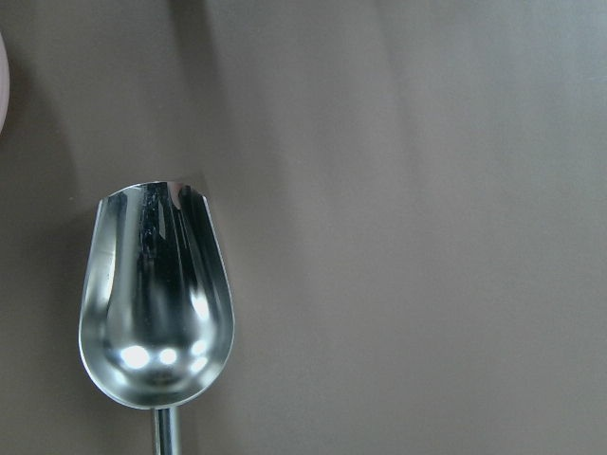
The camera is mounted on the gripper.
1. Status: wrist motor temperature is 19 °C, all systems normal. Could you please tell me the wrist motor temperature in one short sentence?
The wrist motor temperature is 19 °C.
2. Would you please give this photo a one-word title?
Scoop
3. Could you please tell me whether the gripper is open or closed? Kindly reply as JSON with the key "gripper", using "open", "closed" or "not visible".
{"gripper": "not visible"}
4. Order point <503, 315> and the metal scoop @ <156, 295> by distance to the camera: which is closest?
The metal scoop @ <156, 295>.
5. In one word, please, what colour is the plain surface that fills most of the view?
Grey
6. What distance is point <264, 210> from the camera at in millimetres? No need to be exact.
316 millimetres.
